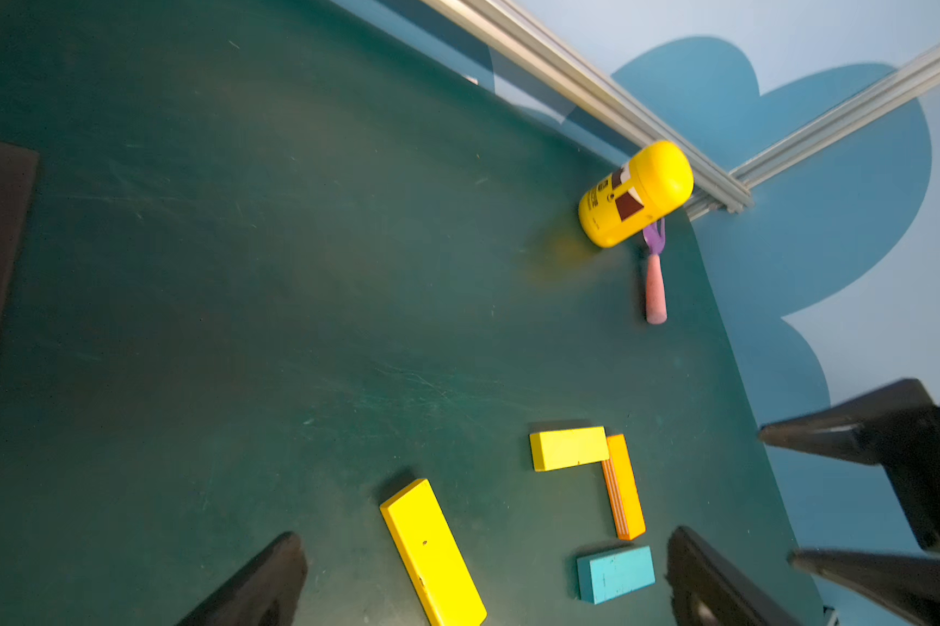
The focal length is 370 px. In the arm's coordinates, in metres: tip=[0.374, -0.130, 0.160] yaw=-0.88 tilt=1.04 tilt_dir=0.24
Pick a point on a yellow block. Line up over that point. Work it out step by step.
Yellow block: at (414, 518)
Spot straight below the gripper: (329, 508)
Gap right in the picture ≈ 0.046 m
Gap up in the picture ≈ -0.006 m
Picture right, in the arm's axes = (cos(yaw), sin(yaw)) = (cos(-0.88), sin(-0.88)) = (0.637, -0.771)
Picture up, in the arm's axes = (-sin(yaw), cos(yaw)) = (0.771, 0.637)
Move = gap right * picture right + gap up * picture up = 0.046 * (0.637, -0.771) + (-0.006) * (0.771, 0.637) = (0.025, -0.039) m
New position = tip + move = (0.374, -0.130) + (0.025, -0.039) = (0.399, -0.169) m
Distance to move = sqrt(0.025^2 + (-0.039)^2) = 0.046 m
Already lined up (within 0.02 m)? 0.046 >= 0.02, so no
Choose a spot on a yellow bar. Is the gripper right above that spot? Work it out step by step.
Yellow bar: at (617, 468)
Spot straight below the gripper: (329, 508)
Gap right in the picture ≈ 0.250 m
Gap up in the picture ≈ 0.027 m
Picture right, in the arm's axes = (cos(yaw), sin(yaw)) = (cos(-0.88), sin(-0.88)) = (0.637, -0.771)
Picture up, in the arm's axes = (-sin(yaw), cos(yaw)) = (0.771, 0.637)
Move = gap right * picture right + gap up * picture up = 0.250 * (0.637, -0.771) + 0.027 * (0.771, 0.637) = (0.180, -0.176) m
New position = tip + move = (0.374, -0.130) + (0.180, -0.176) = (0.554, -0.306) m
Distance to move = sqrt(0.180^2 + (-0.176)^2) = 0.252 m
Lined up (within 0.02 m)? 0.252 >= 0.02, so no
